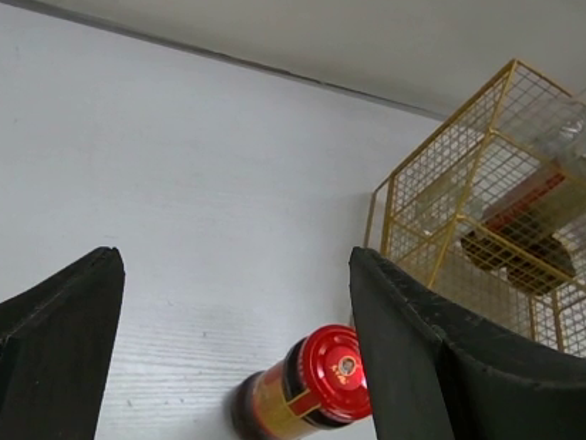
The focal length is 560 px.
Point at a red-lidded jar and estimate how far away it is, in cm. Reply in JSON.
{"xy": [315, 392], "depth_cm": 35.8}
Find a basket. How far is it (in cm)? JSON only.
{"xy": [504, 278], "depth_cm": 70.5}
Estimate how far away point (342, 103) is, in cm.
77.1
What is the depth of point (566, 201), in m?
0.55
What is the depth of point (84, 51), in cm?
60.9
